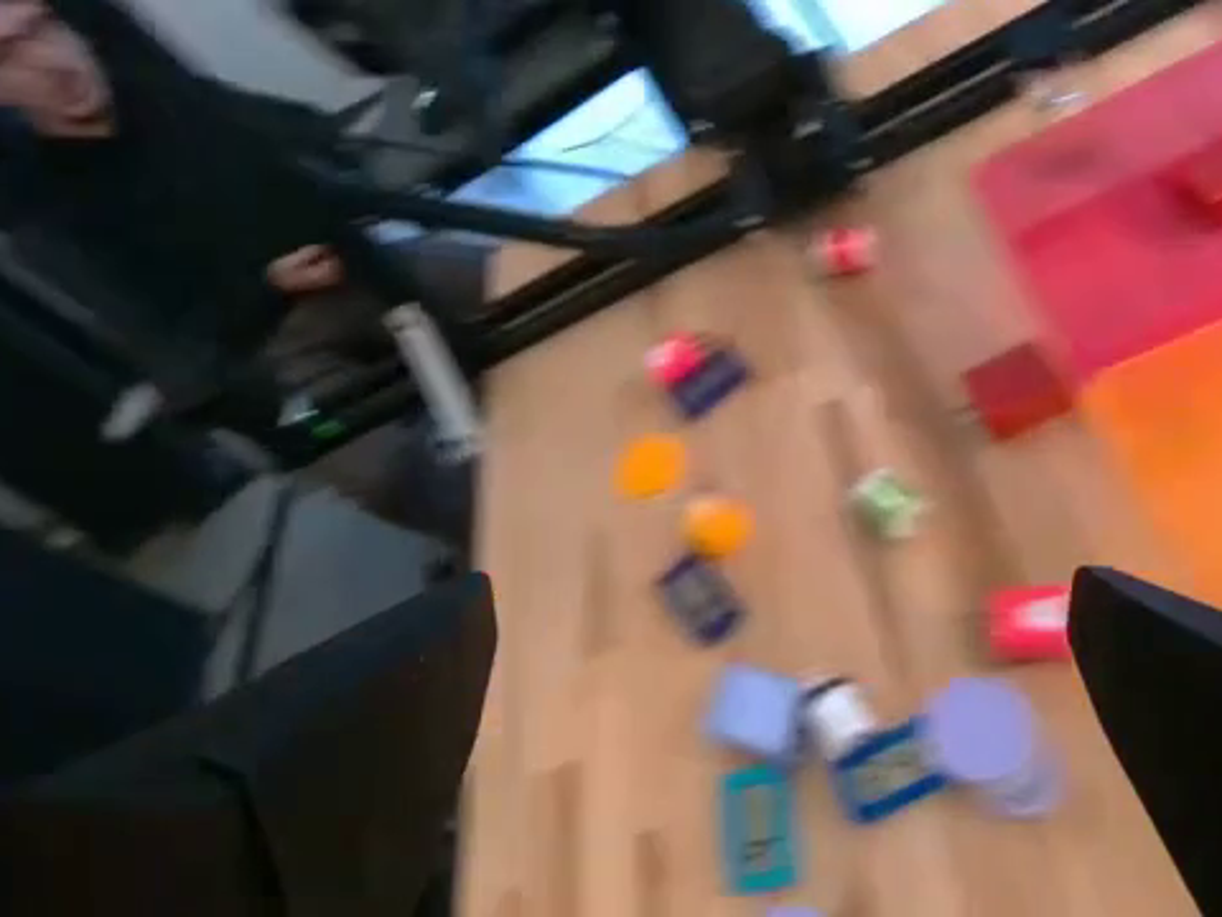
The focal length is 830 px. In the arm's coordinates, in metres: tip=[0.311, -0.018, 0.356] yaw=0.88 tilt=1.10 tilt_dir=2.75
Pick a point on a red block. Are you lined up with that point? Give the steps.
Red block: at (1019, 396)
Where the gripper would land if lowered vertically: below the image
Offset right in the image ≈ 0.014 m
Offset up in the image ≈ 0.289 m
Image right, in the arm's axes = (cos(yaw), sin(yaw)) = (cos(0.88), sin(0.88)) = (0.637, 0.771)
Image up, in the arm's axes = (-sin(yaw), cos(yaw)) = (-0.771, 0.637)
Move = offset right × image right + offset up × image up = 0.014 × (0.637, 0.771) + 0.289 × (-0.771, 0.637) = (-0.214, 0.195) m
New position = tip + move = (0.311, -0.018) + (-0.214, 0.195) = (0.097, 0.177) m
Distance to move = √((-0.214)² + 0.195²) = 0.290 m
Lined up (within 0.02 m)? 0.290 ≥ 0.02, so no
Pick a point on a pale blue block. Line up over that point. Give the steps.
Pale blue block: at (752, 717)
Where the gripper would land if lowered vertically: below the image
Offset right in the image ≈ -0.174 m
Offset up in the image ≈ 0.122 m
Image right, in the arm's axes = (cos(yaw), sin(yaw)) = (cos(0.88), sin(0.88)) = (0.637, 0.771)
Image up, in the arm's axes = (-sin(yaw), cos(yaw)) = (-0.771, 0.637)
Move = offset right × image right + offset up × image up = -0.174 × (0.637, 0.771) + 0.122 × (-0.771, 0.637) = (-0.205, -0.056) m
New position = tip + move = (0.311, -0.018) + (-0.205, -0.056) = (0.106, -0.074) m
Distance to move = √((-0.205)² + (-0.056)²) = 0.213 m
Already lined up (within 0.02 m)? 0.213 ≥ 0.02, so no
